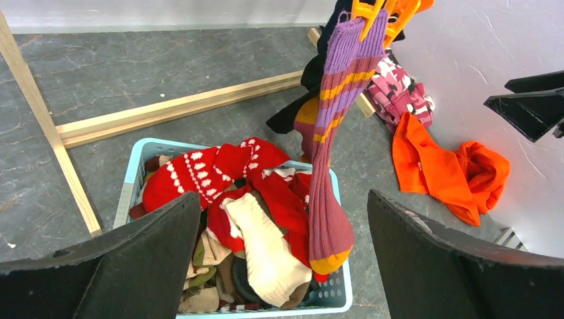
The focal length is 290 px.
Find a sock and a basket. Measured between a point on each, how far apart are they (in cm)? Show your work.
Sock: pixel (202, 172), depth ≈ 37.3 cm
Basket: pixel (330, 300), depth ≈ 40.1 cm
Offset across the image ≈ 24.8 cm
Depth offset = 40.1 - 37.3 = 2.8 cm
Total distance = sqrt(offset across the image^2 + depth offset^2) = sqrt(24.8^2 + 2.8^2) = 25.0 cm
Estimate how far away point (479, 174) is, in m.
0.693
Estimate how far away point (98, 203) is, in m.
0.383
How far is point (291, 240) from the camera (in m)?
0.378
